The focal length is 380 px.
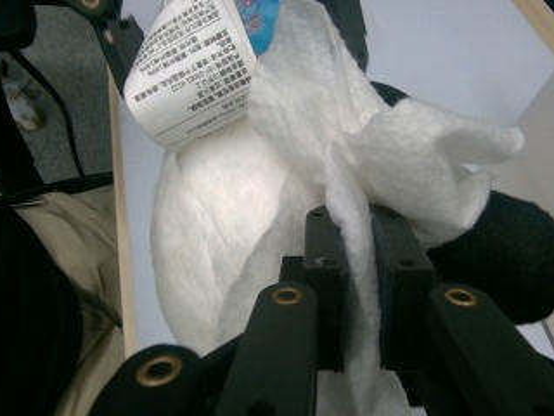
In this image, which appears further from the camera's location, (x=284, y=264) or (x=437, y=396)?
(x=284, y=264)

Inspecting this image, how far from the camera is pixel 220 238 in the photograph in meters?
0.127

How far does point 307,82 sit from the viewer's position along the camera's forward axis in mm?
99

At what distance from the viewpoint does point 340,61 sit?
101 mm

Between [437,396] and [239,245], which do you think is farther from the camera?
[239,245]

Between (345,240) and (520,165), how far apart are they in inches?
10.39

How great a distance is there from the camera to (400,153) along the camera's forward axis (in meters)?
0.085

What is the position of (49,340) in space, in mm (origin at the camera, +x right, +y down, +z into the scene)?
(-210, 123, 367)

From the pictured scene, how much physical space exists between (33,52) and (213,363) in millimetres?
1696

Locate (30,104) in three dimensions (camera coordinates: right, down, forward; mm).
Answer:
(-735, -309, 1194)

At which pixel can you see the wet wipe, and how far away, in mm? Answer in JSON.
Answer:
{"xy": [380, 156], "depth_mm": 89}

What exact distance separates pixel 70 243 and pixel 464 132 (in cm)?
43.2

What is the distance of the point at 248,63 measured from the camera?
0.144 metres

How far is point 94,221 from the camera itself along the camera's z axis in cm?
44.8

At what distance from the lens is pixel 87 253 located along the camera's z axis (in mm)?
421

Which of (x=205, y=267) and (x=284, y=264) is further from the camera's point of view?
(x=205, y=267)

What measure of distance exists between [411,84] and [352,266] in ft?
1.220

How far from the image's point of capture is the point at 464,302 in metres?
0.065
